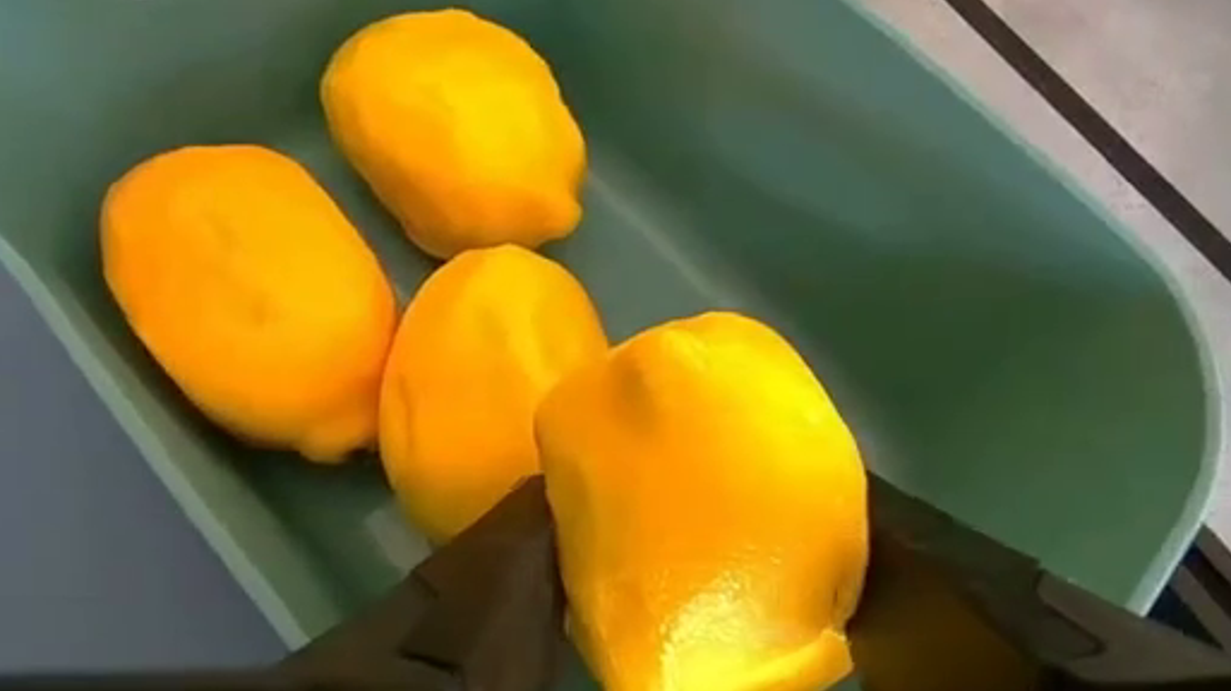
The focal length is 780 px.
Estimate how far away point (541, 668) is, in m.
0.090
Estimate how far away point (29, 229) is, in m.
0.144
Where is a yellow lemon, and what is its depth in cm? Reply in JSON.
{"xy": [454, 130], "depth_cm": 16.0}
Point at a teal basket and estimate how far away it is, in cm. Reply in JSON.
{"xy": [817, 195], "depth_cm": 17.1}
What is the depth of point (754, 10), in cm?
15.8
